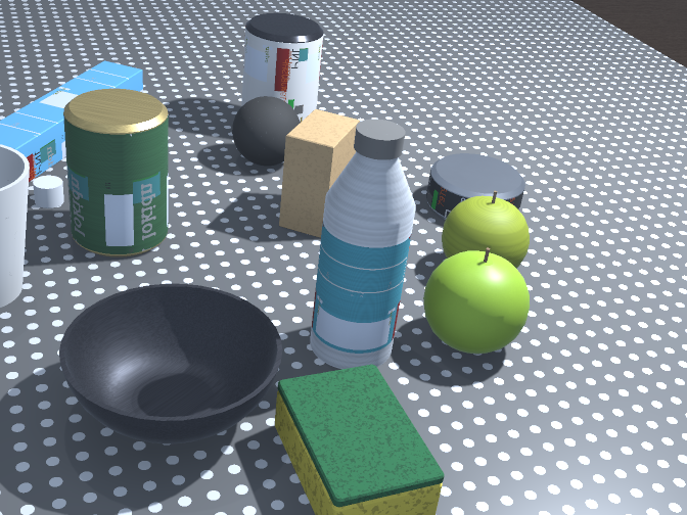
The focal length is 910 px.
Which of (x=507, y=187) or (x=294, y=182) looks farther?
(x=507, y=187)

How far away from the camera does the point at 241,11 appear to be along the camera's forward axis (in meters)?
1.222

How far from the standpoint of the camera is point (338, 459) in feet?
1.606

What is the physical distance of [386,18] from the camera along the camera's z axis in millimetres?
1264

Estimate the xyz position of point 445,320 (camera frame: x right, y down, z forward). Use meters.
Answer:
(0.069, 0.042, 0.610)

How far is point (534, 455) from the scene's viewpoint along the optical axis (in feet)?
1.837

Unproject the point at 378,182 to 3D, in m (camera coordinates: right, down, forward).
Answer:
(0.021, -0.045, 0.546)

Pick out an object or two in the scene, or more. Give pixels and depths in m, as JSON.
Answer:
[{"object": "can", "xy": [283, 60], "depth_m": 0.840}, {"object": "bottle", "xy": [363, 251], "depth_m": 0.560}]

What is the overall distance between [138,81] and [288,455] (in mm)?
512

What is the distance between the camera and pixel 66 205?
0.751m

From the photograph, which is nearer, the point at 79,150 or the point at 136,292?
the point at 136,292

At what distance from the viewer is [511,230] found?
0.686m

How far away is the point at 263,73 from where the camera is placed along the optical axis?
0.850 m

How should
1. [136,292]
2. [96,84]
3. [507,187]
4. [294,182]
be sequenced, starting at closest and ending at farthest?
1. [136,292]
2. [294,182]
3. [507,187]
4. [96,84]

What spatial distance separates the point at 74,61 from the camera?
101.3 centimetres

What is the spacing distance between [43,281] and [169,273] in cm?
9.0

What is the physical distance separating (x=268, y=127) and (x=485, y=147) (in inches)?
9.82

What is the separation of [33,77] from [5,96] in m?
0.057
